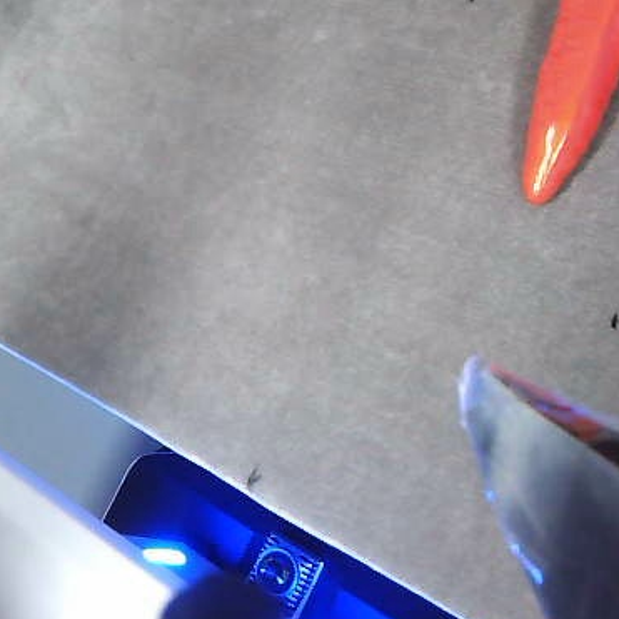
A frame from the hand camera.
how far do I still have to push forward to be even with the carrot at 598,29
About 19.7 centimeters, forward only.
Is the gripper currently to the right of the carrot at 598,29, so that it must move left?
No.
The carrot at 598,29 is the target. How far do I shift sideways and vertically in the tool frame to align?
Move the gripper 15.6 centimeters to the right and 4.0 centimeters up.
